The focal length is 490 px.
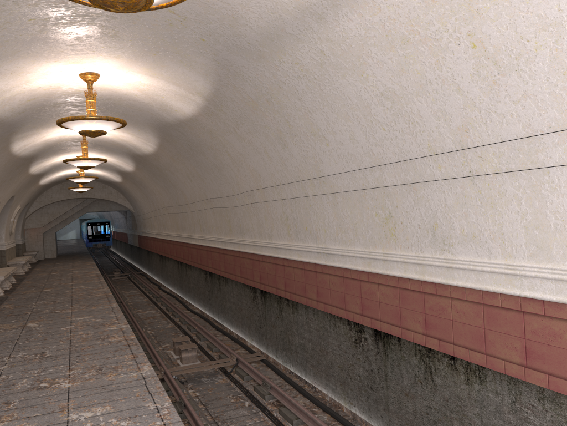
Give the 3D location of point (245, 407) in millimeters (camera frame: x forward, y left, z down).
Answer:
(7366, 577, 2911)

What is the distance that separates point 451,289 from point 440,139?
1.41 m

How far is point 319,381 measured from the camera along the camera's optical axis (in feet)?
24.7

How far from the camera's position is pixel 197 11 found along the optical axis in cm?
510

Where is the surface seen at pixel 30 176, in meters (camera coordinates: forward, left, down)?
(16.57, 8.55, -1.22)

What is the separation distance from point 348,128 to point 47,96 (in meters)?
5.61

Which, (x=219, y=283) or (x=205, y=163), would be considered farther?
(x=219, y=283)

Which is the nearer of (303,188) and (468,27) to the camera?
(468,27)

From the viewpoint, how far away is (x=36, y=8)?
4944mm

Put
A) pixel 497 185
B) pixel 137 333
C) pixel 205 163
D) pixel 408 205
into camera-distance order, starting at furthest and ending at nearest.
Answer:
pixel 137 333
pixel 205 163
pixel 408 205
pixel 497 185

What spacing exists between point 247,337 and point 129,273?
16.7 metres

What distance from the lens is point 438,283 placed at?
476 centimetres

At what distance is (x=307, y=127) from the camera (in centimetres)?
610

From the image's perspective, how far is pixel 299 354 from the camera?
813 cm

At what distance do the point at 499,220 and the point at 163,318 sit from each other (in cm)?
1204

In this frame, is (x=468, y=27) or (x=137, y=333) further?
(x=137, y=333)

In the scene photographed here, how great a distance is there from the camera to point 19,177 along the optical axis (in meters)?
15.2

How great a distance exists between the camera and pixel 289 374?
331 inches

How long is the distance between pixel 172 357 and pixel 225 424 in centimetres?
375

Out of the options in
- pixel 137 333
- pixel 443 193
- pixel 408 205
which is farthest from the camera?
pixel 137 333

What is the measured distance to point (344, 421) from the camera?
246 inches

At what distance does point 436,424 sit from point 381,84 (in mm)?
3457

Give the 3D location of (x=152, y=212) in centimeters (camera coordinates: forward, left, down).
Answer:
(2067, 551, -3)
